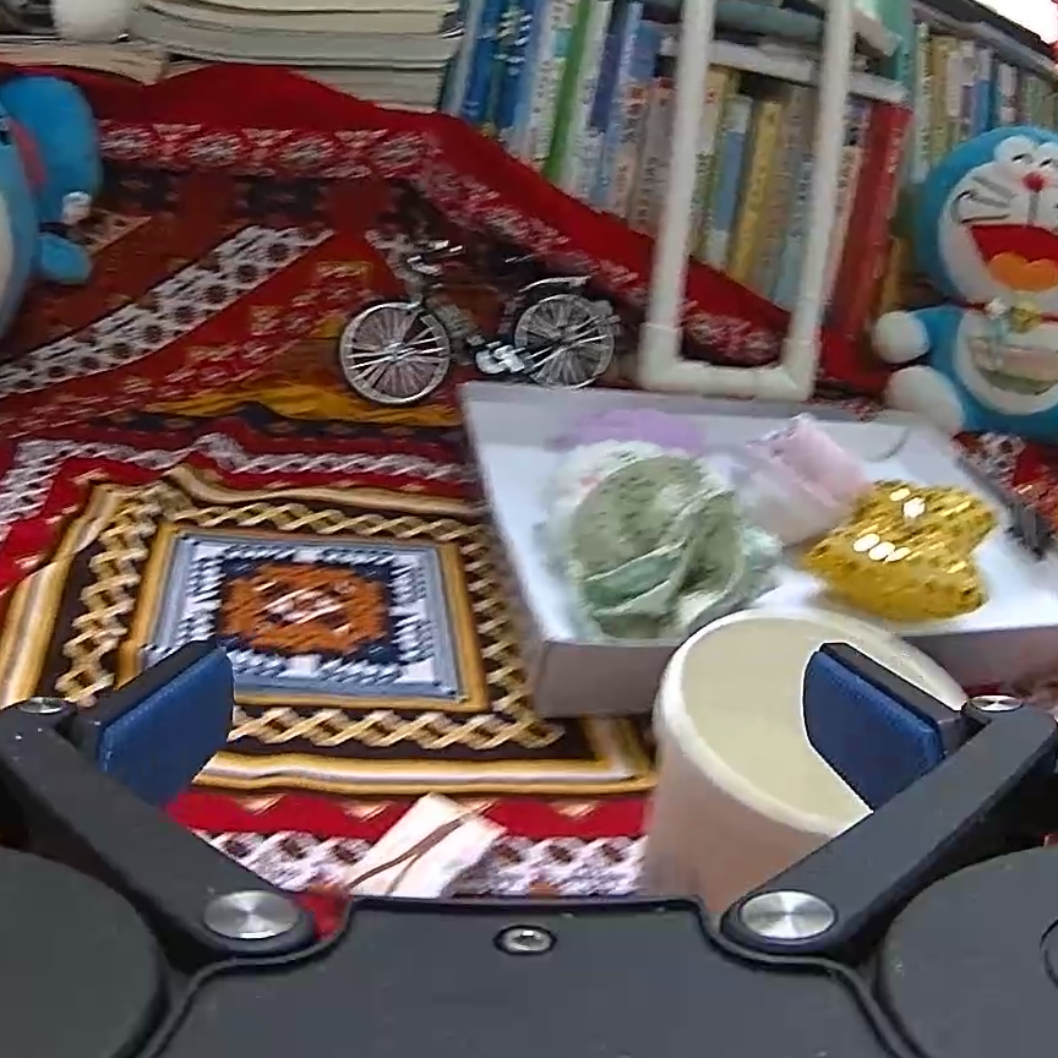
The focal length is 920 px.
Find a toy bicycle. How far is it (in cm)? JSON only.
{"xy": [561, 333], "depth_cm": 58.3}
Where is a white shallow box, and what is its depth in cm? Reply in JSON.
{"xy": [581, 671], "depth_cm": 30.0}
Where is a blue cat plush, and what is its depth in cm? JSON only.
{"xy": [1023, 223], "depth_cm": 56.8}
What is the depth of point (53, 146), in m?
0.43
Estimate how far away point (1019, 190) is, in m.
0.57
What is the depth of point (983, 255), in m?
0.59
